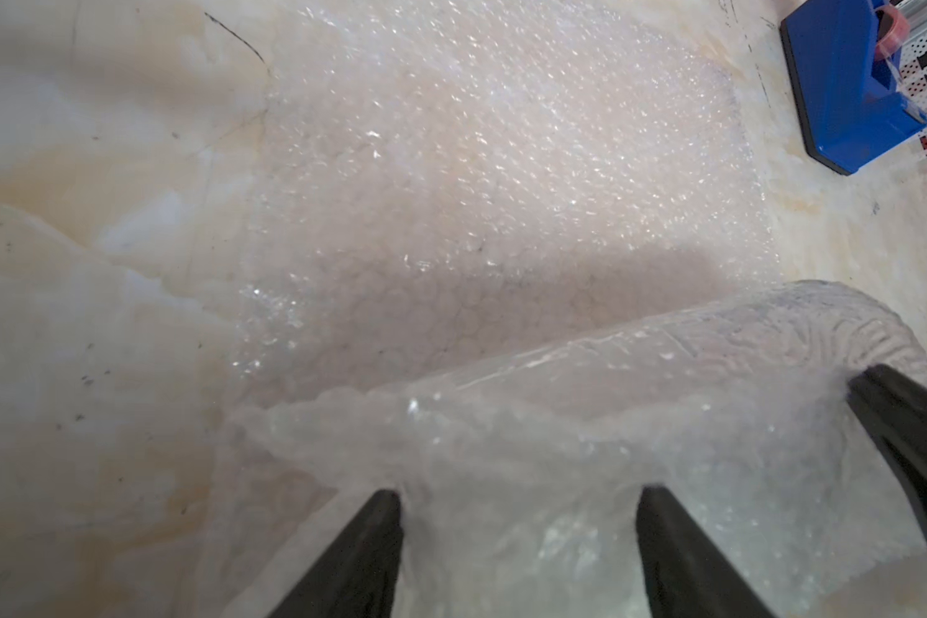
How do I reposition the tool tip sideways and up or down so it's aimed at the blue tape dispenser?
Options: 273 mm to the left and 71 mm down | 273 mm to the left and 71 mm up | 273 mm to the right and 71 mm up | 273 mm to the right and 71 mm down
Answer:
273 mm to the right and 71 mm up
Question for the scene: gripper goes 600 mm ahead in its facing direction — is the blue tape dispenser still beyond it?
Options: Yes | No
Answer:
No
